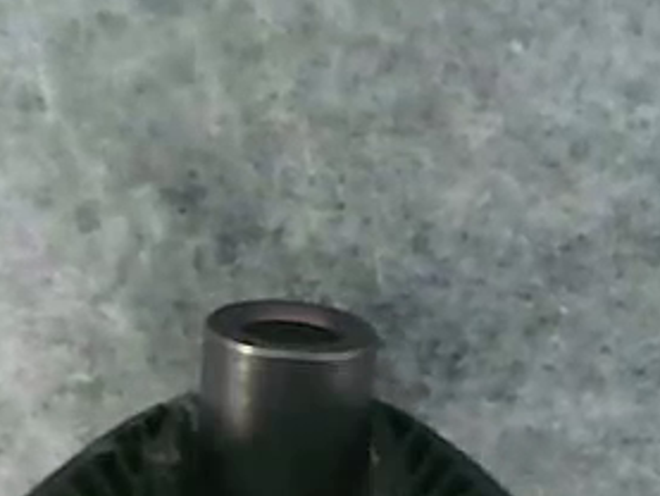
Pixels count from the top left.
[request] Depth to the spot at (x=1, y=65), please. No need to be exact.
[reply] 12cm
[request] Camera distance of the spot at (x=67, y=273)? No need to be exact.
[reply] 13cm
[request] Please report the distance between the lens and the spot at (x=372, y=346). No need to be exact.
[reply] 11cm
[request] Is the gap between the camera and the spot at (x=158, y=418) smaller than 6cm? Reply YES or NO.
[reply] NO
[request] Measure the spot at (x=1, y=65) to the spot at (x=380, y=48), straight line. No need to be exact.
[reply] 4cm
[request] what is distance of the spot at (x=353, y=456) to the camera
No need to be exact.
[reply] 11cm
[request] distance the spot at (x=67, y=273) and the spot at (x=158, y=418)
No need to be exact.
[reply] 2cm
